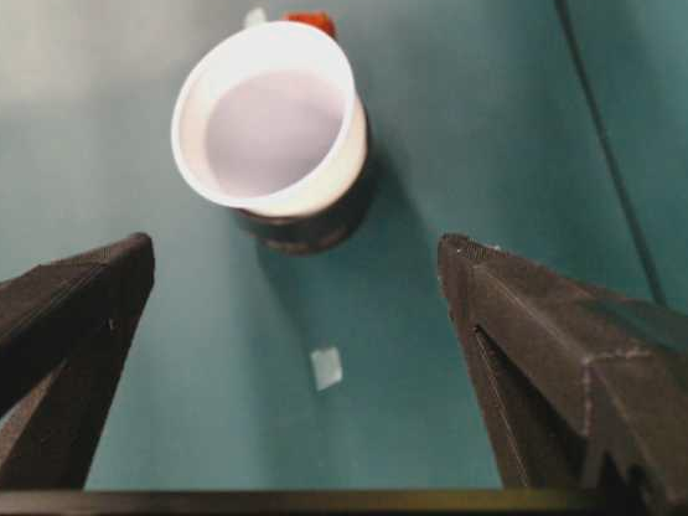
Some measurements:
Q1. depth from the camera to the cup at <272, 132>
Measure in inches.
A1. 13.7 inches

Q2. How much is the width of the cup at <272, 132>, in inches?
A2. 3.0 inches

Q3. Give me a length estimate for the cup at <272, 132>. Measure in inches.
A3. 4.1 inches

